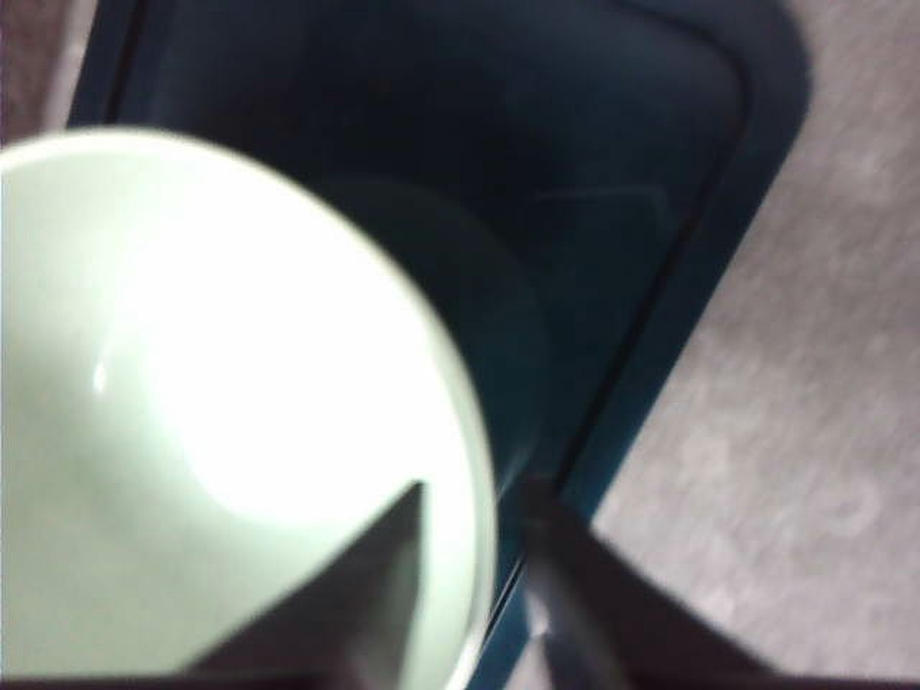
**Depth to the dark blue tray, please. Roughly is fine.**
It's about 0.15 metres away.

